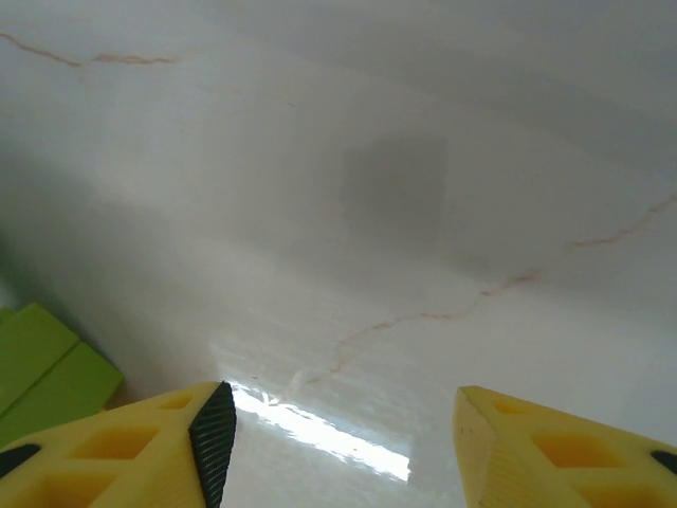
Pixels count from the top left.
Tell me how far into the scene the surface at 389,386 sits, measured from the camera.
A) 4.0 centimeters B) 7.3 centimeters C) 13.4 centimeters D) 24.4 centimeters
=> C)
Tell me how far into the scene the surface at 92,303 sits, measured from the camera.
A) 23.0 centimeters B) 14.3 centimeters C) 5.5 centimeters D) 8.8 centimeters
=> B)
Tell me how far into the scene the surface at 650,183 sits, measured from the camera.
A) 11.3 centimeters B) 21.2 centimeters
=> A)
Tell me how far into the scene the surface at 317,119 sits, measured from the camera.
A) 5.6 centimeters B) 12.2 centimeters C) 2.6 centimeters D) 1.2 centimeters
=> B)
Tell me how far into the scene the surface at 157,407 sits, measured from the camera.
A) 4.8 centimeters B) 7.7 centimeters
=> B)
